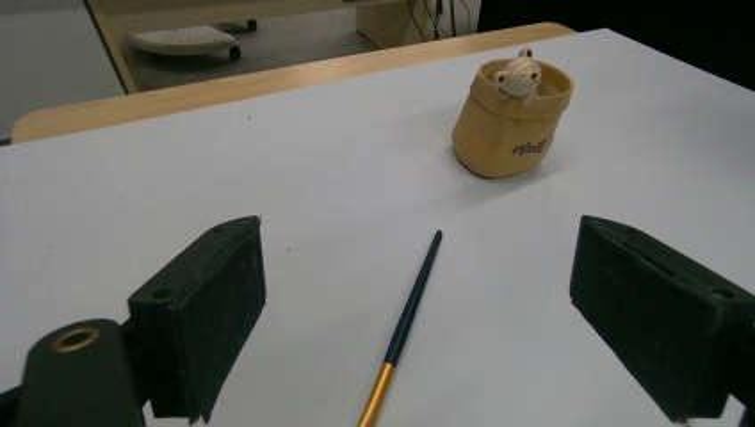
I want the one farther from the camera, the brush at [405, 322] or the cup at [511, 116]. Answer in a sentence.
The more distant is the cup.

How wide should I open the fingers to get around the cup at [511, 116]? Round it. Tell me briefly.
roughly 7 cm

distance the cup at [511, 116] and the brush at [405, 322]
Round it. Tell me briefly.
~17 cm

